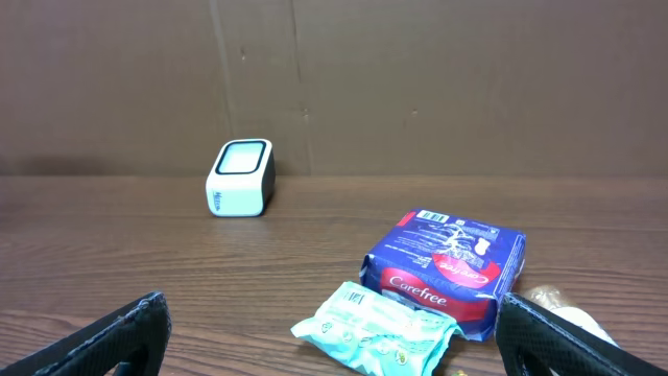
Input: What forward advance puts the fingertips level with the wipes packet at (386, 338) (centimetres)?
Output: around 12.4cm
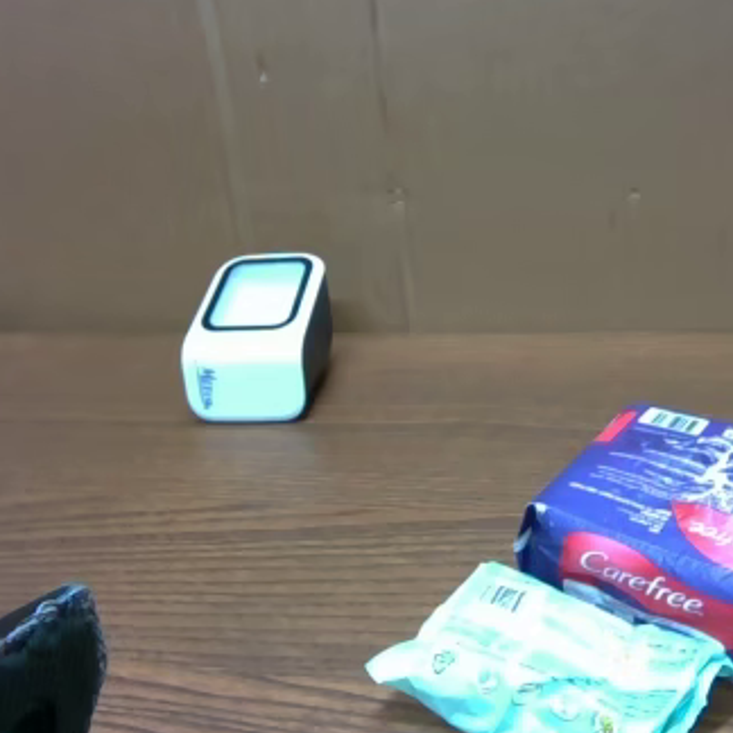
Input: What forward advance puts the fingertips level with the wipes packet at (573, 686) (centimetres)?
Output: around 12.4cm
